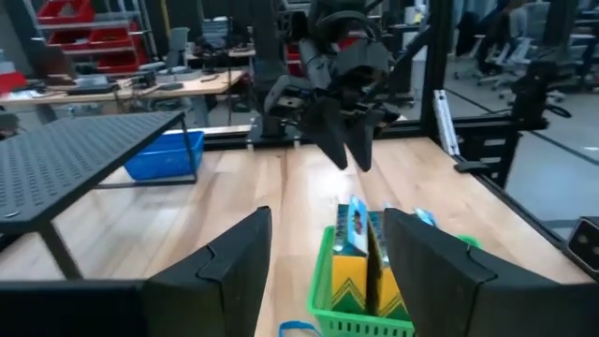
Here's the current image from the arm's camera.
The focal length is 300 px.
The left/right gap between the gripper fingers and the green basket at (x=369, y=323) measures 39 millimetres to the right.
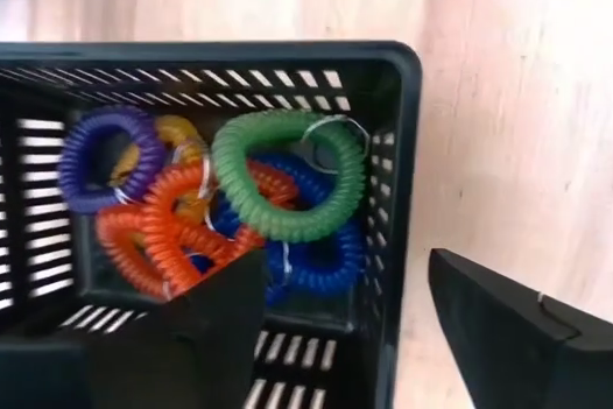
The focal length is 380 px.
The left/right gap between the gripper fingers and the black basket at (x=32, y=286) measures 132 millimetres to the left.
